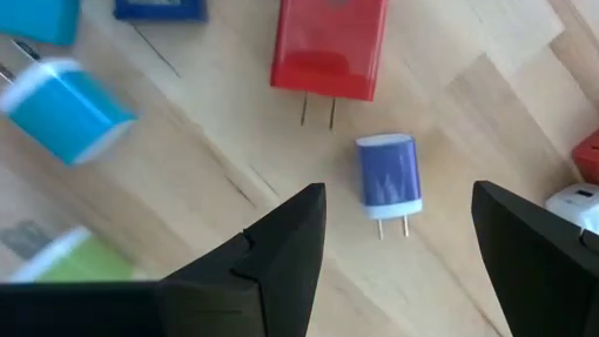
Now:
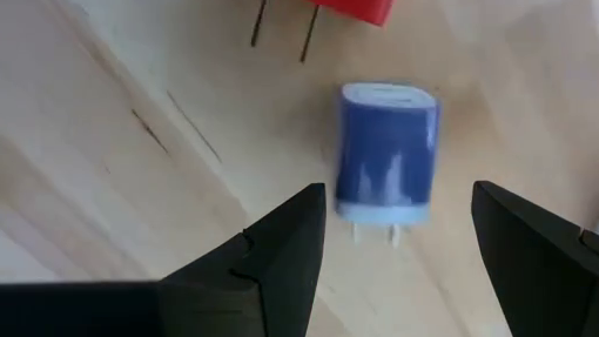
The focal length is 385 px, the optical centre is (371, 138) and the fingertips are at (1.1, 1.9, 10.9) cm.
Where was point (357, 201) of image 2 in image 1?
[377, 204]
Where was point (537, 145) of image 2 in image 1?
[487, 154]
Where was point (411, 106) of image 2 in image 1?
[397, 141]
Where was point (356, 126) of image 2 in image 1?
[368, 158]
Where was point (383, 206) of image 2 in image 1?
[391, 204]
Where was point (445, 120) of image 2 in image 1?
[422, 150]
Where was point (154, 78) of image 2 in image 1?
[241, 156]
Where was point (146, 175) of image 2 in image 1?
[237, 220]
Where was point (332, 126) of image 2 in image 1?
[353, 164]
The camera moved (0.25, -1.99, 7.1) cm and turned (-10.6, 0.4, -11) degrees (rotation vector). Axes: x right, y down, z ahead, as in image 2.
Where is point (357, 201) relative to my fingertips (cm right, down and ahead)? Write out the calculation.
In image 1: (377, 204)
Lens distortion: small
Corrected for the turn = (377, 204) rotated by (10.6, -0.4, 11) degrees = (369, 132)
Shift in y = 132 − 201 = -69 px
Pixels from centre = 132 − 138 = -6 px
Depth = (focal length × move down − pixels from centre × move ahead) ÷ shift = (385 × (-1.99) − (-6) × 7.1) ÷ (-69) = (-766.15 − (-42.6)) ÷ (-69) = -723.55 ÷ (-69) = 10.5 cm
Right of the camera = (x − centre x) × depth ÷ focal length = (357 − 371) × 10.5 ÷ 385 = -0.4 cm
Down from the camera = (y − centre y) × depth ÷ focal length = (201 − 138) × 10.5 ÷ 385 = 1.7 cm
From the fingertips = (right, down, depth) − fingertips = (-0.4, 1.7, 10.5) − (1.1, 1.9, 10.9) = (-1.5, -0.2, -0.4) cm
Between the fingers? yes
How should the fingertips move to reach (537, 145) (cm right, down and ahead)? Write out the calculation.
In image 1: (487, 154)
Lens distortion: small
Corrected for the turn = (487, 154) rotated by (10.6, -0.4, 11) degrees = (486, 105)
Shift in x = 486 − 537 = -51 px
Pixels from centre = 486 − 371 = 115 px
Depth = (focal length × move right − pixels from centre × move ahead) ÷ shift = (385 × 0.25 − 115 × 7.1) ÷ (-51) = (96.25 − 816.5) ÷ (-51) = -720.25 ÷ (-51) = 14.1 cm
Right of the camera = (x − centre x) × depth ÷ focal length = (537 − 371) × 14.1 ÷ 385 = 6.1 cm
Down from the camera = (y − centre y) × depth ÷ focal length = (145 − 138) × 14.1 ÷ 385 = 0.3 cm
From the fingertips = (right, down, depth) − fingertips = (6.1, 0.3, 14.1) − (1.1, 1.9, 10.9) = (5.0, -1.6, 3.2) cm
Between the fingers? no
